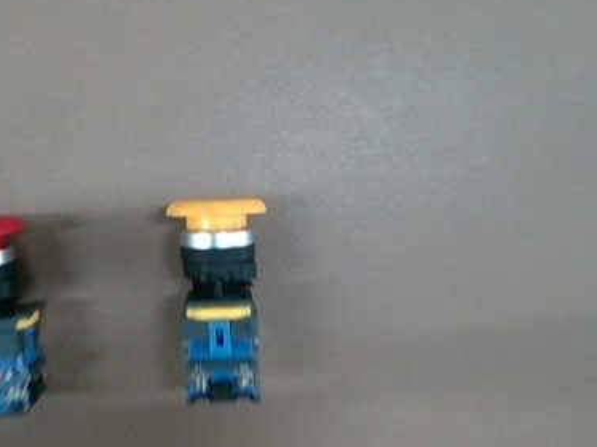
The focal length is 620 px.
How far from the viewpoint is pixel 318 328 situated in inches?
10.88

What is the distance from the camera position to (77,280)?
26.1cm

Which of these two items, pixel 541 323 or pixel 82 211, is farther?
pixel 541 323

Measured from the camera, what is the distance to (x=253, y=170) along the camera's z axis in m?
0.269

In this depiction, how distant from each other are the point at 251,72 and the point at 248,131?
0.024 m

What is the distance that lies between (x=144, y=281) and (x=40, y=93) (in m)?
0.091

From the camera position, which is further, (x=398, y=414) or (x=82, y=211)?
(x=398, y=414)

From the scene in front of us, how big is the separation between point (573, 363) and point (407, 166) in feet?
0.389

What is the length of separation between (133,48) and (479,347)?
0.200m

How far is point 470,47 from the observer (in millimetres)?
277

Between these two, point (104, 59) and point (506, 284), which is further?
point (506, 284)

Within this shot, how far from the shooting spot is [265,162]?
0.883 ft

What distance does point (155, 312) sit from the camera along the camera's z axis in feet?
0.874

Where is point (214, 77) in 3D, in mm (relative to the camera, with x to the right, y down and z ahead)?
(-36, -61, 264)

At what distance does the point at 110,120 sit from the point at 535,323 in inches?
8.17

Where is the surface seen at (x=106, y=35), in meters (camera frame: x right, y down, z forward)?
(-0.080, -0.078, 0.257)

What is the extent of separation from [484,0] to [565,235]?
0.348 feet

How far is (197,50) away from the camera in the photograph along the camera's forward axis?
0.861ft

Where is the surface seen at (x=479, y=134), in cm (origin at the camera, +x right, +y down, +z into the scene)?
(7.6, -3.7, 28.0)

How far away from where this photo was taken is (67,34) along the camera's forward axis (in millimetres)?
255

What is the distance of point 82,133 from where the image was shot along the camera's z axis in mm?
258
